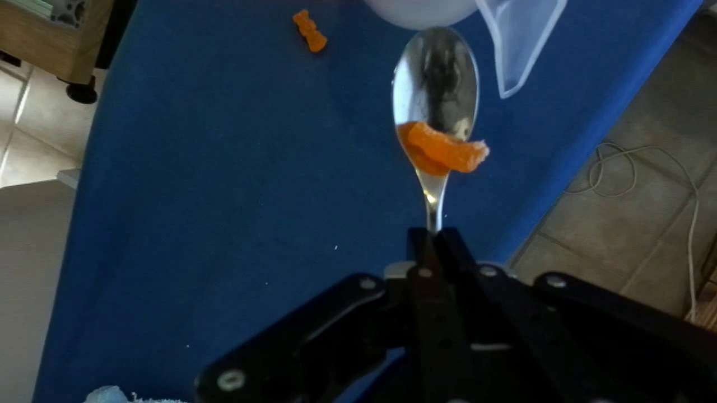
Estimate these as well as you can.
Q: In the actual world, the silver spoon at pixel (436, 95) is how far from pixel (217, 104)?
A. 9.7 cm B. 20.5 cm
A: B
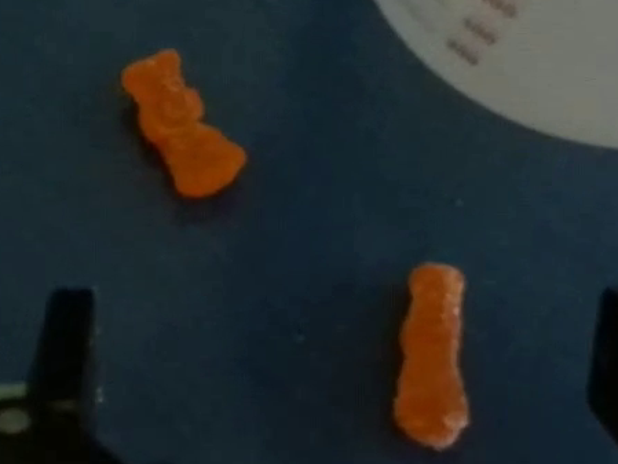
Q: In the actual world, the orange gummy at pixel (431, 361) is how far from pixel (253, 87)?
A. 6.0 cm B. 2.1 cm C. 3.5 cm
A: A
